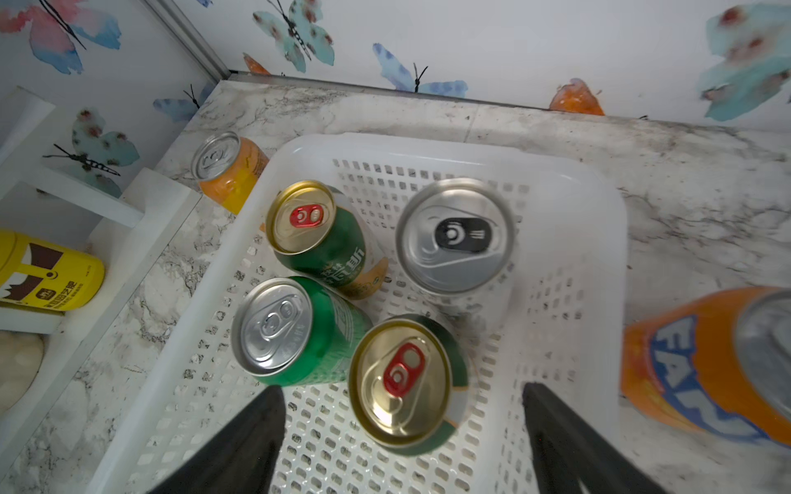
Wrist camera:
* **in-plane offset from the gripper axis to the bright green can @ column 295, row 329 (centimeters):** left: 6.1, down: 2.6
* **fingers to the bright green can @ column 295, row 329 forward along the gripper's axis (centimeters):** 6.2
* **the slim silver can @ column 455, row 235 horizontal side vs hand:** right
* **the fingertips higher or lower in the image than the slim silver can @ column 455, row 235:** lower
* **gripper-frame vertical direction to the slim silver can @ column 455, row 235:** up
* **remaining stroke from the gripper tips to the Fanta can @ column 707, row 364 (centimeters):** 2.4
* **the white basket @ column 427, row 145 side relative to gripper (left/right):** right
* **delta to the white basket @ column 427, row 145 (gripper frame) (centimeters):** right: 2.1, up: 5.8, forward: 15.5
